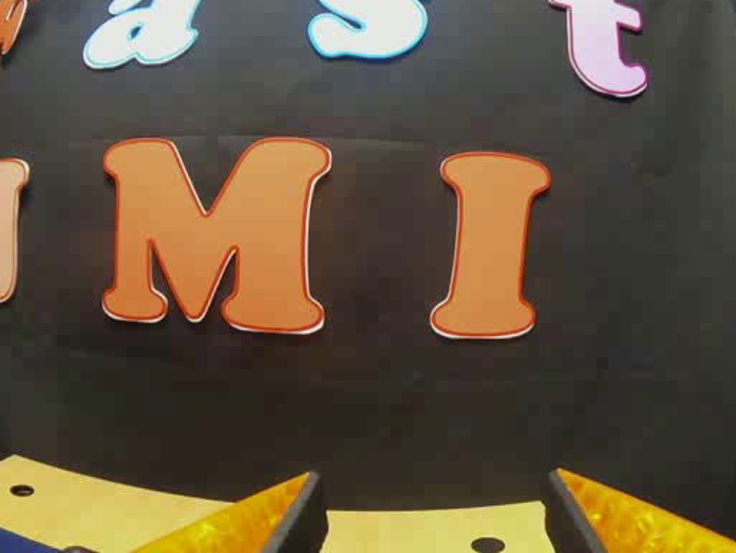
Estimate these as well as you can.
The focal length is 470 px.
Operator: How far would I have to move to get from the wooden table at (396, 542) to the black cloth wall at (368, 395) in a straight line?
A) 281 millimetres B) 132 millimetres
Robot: A
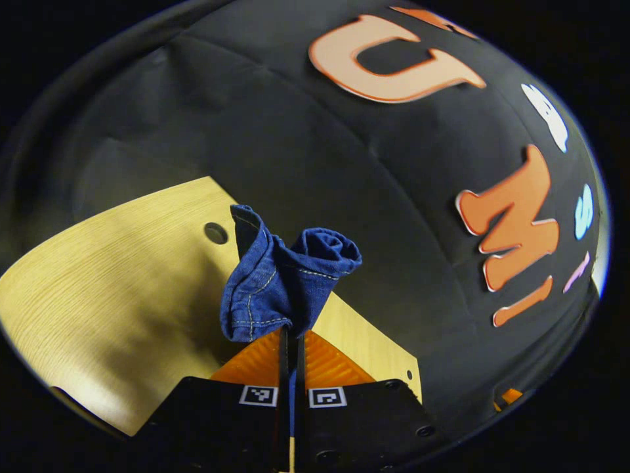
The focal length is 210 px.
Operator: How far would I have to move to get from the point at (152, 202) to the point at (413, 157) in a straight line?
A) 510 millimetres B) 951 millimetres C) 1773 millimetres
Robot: A
